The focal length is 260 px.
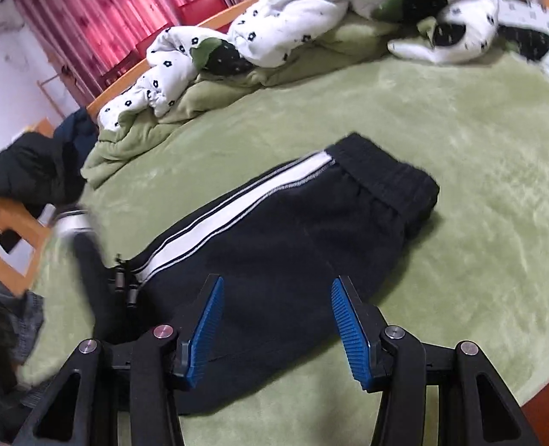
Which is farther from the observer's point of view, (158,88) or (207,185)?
(158,88)

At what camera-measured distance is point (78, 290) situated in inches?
19.01

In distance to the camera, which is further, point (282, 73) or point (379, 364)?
point (282, 73)

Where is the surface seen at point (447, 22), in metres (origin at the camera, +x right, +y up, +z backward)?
(0.392, 0.448, -0.367)

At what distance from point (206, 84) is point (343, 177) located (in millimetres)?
606

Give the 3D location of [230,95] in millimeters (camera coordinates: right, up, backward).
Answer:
(-127, 369, -695)

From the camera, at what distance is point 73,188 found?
86.8cm

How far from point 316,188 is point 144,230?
36.9cm

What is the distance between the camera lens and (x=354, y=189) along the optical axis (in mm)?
271

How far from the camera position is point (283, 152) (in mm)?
448

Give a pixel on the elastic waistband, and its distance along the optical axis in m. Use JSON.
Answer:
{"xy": [393, 184], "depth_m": 0.238}

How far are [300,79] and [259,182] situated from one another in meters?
0.43

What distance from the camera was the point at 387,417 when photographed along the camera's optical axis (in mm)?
47

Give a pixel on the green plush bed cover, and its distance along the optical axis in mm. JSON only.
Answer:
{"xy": [486, 162], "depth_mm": 254}

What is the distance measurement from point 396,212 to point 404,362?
0.18 meters

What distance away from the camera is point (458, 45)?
0.37 m

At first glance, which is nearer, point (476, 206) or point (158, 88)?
point (476, 206)

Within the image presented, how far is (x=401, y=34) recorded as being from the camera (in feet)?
1.57

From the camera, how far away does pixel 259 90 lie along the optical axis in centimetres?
68.5
